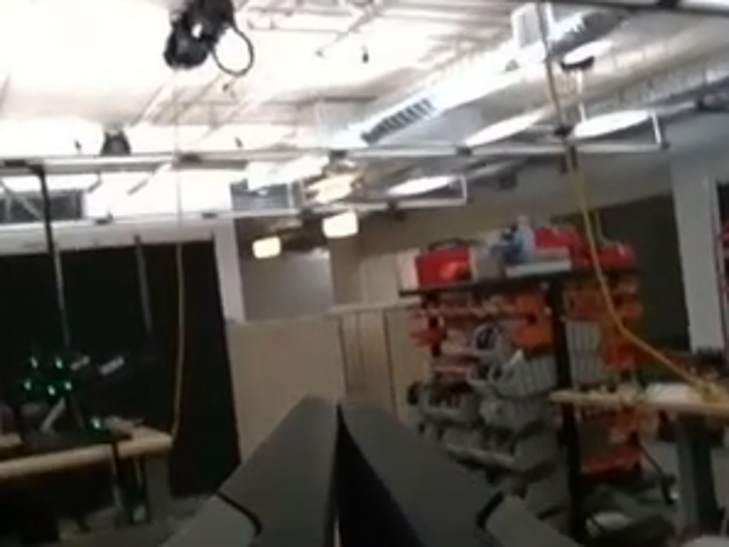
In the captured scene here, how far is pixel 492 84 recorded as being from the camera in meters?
5.604

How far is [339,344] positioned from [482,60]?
2.204 meters

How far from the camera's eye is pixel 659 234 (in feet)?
19.033

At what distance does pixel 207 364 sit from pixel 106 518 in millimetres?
2797

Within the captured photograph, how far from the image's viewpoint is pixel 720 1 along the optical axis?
4199 millimetres

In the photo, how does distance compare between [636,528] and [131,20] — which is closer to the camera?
[636,528]

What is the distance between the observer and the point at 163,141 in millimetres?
5613

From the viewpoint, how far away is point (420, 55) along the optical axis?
5652mm

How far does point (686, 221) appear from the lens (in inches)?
226.19

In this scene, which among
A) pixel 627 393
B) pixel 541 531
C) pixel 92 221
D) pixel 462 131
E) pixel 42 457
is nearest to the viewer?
pixel 541 531

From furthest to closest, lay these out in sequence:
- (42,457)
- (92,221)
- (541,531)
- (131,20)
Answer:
(92,221), (131,20), (42,457), (541,531)

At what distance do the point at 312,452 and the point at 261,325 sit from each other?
18.459 ft

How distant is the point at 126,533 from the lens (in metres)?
2.467

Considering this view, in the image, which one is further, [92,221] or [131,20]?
[92,221]

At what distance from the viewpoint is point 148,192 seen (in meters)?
5.526

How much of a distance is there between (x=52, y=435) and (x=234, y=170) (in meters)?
3.301

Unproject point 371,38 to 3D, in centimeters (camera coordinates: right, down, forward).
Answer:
(3.2, -156.4, 538.7)

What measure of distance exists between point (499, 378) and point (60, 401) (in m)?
1.811

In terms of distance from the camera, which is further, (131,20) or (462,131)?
(462,131)

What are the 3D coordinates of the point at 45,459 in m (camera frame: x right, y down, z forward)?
(-0.979, 0.572, 2.324)

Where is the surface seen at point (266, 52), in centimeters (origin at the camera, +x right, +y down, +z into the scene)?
(-66.7, -147.1, 532.0)

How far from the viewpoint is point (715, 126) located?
580.4 centimetres

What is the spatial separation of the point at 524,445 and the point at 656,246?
2.864m
